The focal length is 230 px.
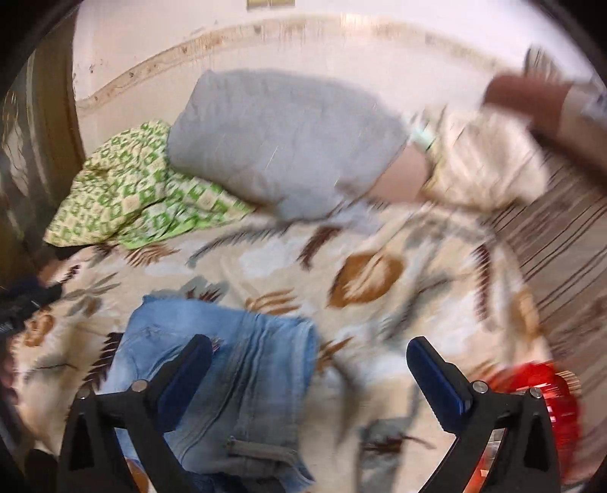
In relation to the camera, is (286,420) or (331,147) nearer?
(286,420)

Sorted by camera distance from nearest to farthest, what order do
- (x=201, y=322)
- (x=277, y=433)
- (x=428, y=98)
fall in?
(x=277, y=433) → (x=201, y=322) → (x=428, y=98)

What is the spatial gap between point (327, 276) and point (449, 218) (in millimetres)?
370

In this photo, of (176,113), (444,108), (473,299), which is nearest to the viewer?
(473,299)

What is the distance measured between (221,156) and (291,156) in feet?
0.516

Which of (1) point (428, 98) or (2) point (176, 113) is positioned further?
(2) point (176, 113)

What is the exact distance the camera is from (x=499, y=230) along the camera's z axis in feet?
1.382

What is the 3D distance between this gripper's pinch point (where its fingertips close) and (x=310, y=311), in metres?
0.189

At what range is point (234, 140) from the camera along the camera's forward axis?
434 mm

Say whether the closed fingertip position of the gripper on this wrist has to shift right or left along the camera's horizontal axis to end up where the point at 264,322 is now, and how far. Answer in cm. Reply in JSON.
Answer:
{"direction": "left", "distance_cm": 4.4}

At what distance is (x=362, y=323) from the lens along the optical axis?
28.7 centimetres

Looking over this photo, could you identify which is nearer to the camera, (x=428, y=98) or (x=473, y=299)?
(x=473, y=299)

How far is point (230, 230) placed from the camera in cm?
46.9

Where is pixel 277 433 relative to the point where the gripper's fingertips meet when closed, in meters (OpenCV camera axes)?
(-0.023, 0.090, 0.015)

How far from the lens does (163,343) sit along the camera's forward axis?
0.203 metres

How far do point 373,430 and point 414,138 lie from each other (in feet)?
2.046

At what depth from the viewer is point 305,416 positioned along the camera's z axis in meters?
0.209

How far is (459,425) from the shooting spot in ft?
0.172

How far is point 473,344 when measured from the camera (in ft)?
0.834

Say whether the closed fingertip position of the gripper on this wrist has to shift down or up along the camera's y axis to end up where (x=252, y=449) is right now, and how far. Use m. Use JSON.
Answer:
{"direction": "down", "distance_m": 0.093}

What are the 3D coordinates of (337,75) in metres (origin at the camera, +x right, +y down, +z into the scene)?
(0.100, -0.642, 0.581)

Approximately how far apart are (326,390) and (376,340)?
0.256ft

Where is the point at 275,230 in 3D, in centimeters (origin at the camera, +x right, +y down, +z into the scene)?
(-6.4, -7.3, 46.2)

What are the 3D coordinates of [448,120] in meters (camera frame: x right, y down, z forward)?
(0.395, -0.410, 0.467)

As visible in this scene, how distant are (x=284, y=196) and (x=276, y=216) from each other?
0.254 ft

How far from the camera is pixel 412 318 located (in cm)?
26.9

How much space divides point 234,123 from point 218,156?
9.0cm
